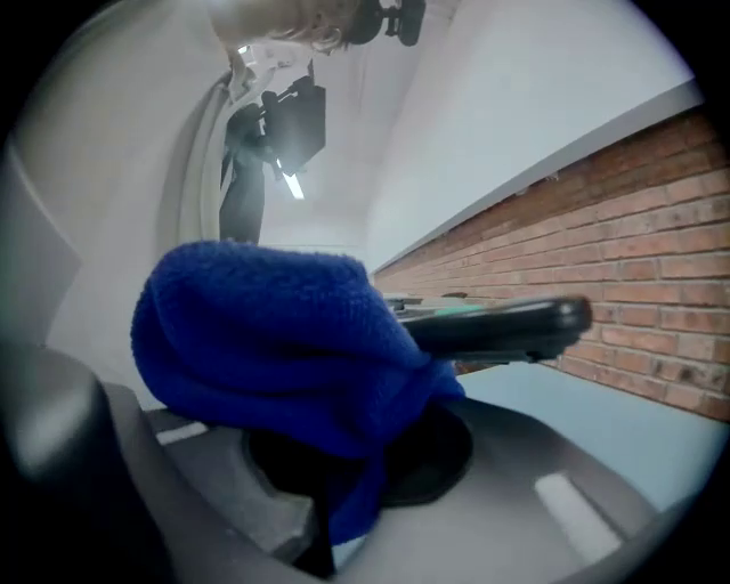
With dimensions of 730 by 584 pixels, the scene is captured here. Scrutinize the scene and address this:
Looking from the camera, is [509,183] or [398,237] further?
[398,237]

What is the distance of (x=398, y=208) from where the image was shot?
5.674 ft

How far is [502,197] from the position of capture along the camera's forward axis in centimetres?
58.1

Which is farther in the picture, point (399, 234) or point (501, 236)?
point (399, 234)

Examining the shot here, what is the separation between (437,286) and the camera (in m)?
1.299

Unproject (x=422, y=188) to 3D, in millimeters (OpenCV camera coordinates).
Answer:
(439, -782, 1183)

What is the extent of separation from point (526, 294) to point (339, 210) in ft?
13.030

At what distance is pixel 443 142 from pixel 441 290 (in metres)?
1.019

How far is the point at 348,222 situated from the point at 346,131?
7.074 feet

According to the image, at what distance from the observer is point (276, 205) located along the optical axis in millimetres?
3571

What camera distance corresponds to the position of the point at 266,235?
3683 mm

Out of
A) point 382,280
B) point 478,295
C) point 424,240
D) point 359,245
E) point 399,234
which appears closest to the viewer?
point 478,295

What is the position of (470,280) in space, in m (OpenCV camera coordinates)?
(0.615, -0.059, 0.920)

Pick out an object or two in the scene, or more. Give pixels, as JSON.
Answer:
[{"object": "calculator", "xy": [502, 325]}, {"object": "cloth", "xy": [275, 343]}]

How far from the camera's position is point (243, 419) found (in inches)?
1.90

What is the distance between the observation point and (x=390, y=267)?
2659 millimetres

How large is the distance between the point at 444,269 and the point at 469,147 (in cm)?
79.9

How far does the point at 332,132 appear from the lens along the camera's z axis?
1801 millimetres
